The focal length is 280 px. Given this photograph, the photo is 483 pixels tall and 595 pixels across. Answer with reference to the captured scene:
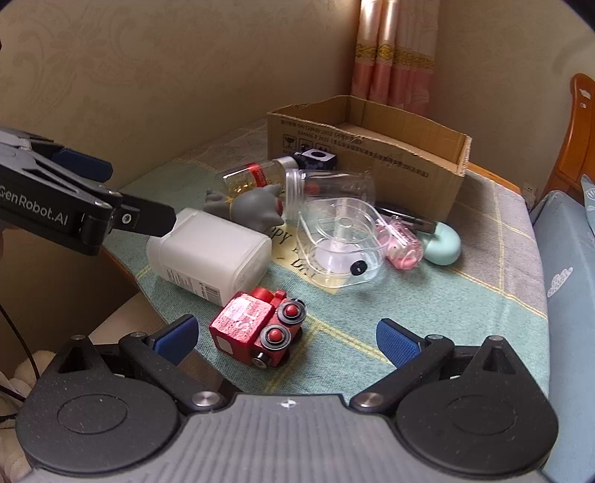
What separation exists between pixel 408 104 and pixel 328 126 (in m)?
0.830

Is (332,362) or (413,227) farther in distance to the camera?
(413,227)

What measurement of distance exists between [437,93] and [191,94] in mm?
1256

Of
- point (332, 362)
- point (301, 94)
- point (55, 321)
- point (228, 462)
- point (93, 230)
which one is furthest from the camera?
point (301, 94)

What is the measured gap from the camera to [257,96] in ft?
1.666

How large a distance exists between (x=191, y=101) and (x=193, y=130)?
5.4cm

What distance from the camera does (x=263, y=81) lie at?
49.3cm

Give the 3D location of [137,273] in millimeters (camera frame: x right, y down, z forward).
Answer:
(-140, 17, 228)

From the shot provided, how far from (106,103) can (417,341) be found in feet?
1.363

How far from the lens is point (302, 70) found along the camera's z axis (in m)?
0.574

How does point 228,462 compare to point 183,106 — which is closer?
point 228,462

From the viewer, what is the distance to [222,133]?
18.98 inches

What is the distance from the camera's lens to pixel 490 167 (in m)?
1.105

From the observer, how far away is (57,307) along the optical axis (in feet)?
1.008

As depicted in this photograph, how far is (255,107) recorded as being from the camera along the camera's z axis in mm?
519

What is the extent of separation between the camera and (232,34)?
1.203 ft

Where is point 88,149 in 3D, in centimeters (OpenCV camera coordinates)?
(-27.0, -14.3, 28.0)

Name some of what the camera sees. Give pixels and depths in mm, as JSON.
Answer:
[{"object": "red toy truck", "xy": [259, 334], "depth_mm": 167}]
